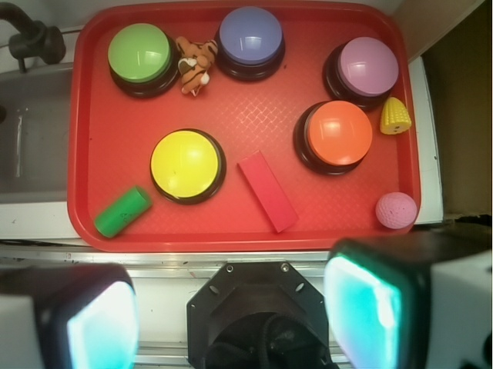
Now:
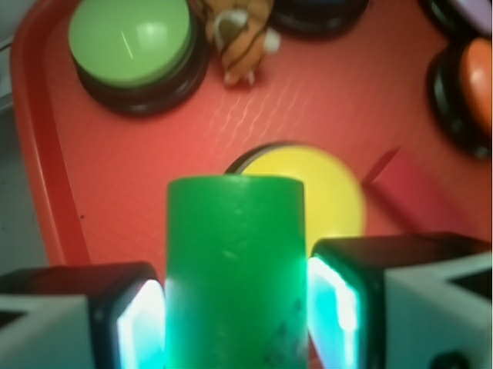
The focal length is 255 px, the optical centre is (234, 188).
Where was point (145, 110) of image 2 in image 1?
[137, 94]
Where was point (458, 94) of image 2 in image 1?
[302, 130]
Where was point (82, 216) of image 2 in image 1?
[91, 138]
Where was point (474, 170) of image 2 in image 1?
[313, 179]
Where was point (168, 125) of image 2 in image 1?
[148, 105]
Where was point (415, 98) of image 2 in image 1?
[288, 128]
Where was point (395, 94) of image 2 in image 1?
[276, 123]
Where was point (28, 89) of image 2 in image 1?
[82, 65]
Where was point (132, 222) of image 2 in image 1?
[115, 149]
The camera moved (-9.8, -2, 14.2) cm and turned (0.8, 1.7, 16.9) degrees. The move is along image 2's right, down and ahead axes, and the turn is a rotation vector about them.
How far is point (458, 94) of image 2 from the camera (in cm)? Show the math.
Match in image 1: (302, 130)
Lens distortion: too large to triangulate
Estimated depth ≈ 14.9 cm
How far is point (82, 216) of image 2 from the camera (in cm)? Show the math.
Match in image 1: (91, 138)
Lens distortion: small
With the camera's turn undone = (91, 138) rotated by (-0.8, -1.7, -16.9) degrees = (73, 186)
Disparity in y = 186 - 216 = -30 px
Pixels from centre = 186 - 188 = -2 px
Depth = (focal length * move down - pixels from centre * move ahead) / disparity = (255 * (-2) - (-2) * 14.2) / (-30) = (-510 - (-28.4)) / (-30) = -481.6 / (-30) = 16.1 cm
